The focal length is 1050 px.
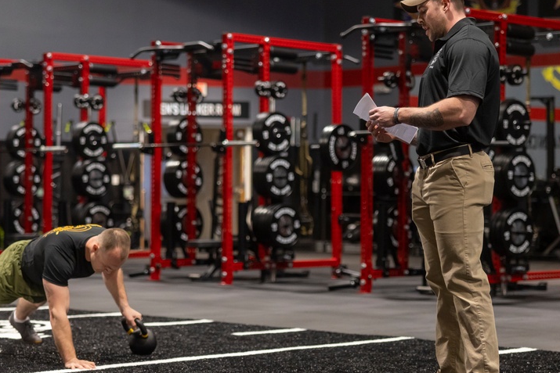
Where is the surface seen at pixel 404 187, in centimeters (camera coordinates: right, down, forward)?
(121, 1, 1023)

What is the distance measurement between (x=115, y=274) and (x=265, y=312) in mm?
2988

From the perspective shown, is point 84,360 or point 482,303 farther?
point 84,360

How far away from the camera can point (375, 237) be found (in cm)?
1045

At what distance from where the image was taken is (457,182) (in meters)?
4.07

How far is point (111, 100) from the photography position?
16.3m

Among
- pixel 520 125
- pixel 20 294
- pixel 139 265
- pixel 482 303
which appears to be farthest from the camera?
pixel 139 265

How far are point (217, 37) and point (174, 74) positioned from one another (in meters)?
4.91

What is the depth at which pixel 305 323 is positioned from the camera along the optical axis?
741 centimetres

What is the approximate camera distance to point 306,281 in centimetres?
1113

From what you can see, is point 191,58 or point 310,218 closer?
point 191,58

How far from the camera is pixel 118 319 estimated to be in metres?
7.38

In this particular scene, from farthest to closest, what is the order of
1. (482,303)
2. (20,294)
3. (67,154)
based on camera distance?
1. (67,154)
2. (20,294)
3. (482,303)

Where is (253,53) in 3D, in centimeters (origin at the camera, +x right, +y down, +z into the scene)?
(-29, -145, 1142)

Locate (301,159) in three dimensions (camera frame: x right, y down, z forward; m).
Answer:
(0.29, -0.36, 14.07)

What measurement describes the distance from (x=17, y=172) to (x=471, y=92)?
10.1 metres

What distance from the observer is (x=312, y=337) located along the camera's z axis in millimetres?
6480

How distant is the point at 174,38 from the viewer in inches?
666

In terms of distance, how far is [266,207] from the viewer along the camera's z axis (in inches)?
420

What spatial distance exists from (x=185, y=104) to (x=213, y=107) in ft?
1.76

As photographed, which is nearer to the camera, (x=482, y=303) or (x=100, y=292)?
(x=482, y=303)

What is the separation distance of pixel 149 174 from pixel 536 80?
6.18 m

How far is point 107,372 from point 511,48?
606 centimetres
